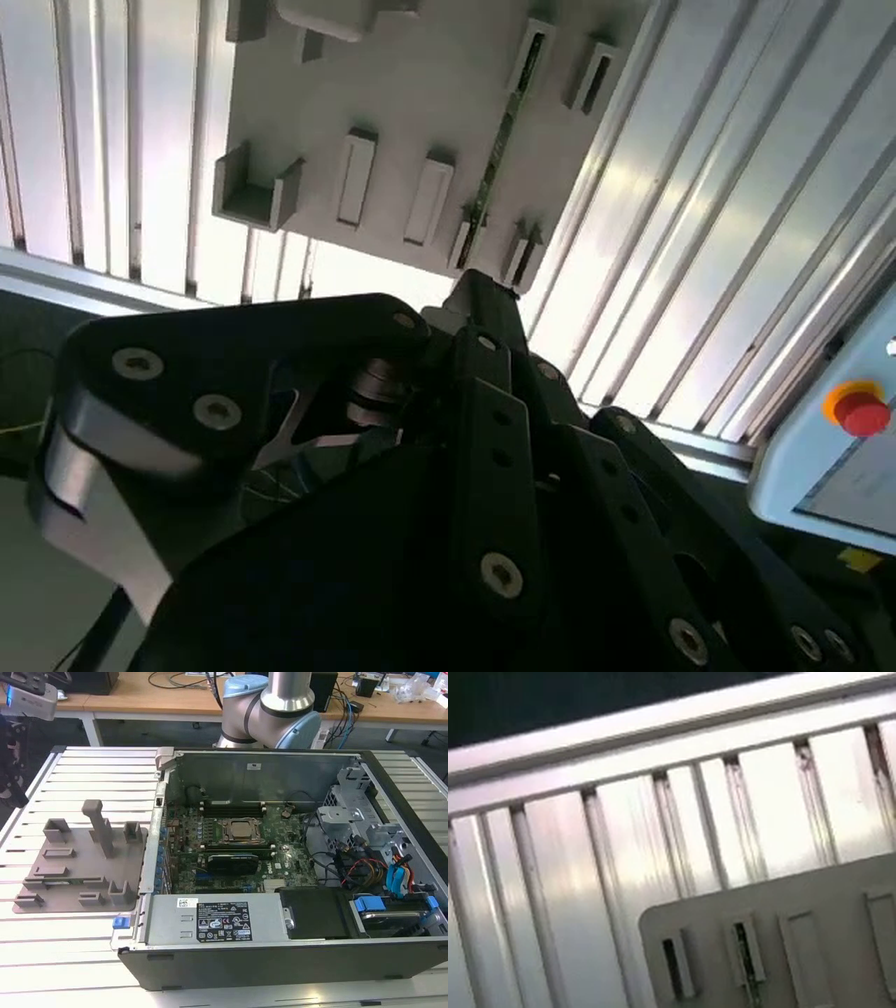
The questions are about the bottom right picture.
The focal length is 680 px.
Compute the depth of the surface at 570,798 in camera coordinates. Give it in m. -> 0.384
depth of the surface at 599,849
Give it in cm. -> 38.2
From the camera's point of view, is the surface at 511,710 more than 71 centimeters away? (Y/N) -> Y
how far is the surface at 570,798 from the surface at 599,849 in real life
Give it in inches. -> 1.2
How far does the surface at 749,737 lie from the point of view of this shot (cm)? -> 37.4
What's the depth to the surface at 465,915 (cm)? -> 38.4
